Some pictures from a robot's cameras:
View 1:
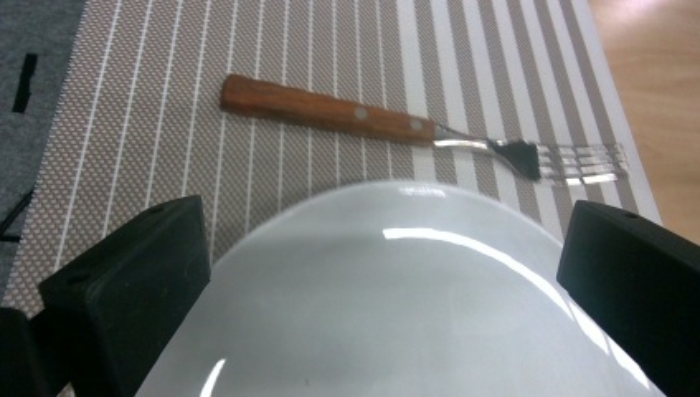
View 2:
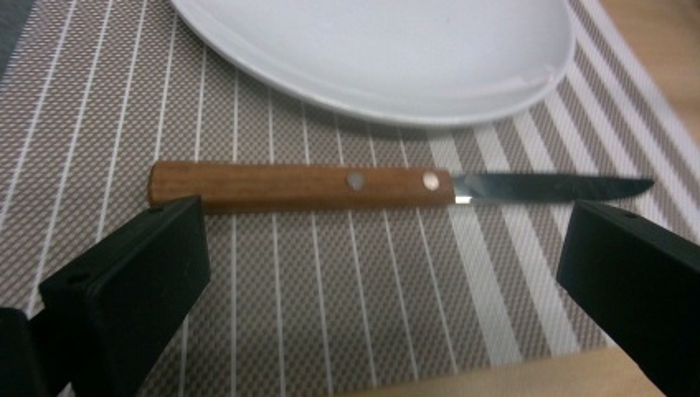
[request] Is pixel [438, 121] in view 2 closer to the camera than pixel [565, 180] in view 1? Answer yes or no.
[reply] yes
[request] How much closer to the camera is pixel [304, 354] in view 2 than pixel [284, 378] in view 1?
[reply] 0.9 inches
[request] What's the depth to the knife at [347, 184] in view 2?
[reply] roughly 4.6 inches
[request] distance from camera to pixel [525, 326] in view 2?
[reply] roughly 4.7 inches
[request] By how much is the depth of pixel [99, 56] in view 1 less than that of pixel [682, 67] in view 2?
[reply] 2.3 inches
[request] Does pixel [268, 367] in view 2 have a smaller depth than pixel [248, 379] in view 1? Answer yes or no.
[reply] yes
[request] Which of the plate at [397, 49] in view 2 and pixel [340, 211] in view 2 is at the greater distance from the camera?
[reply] the plate at [397, 49] in view 2
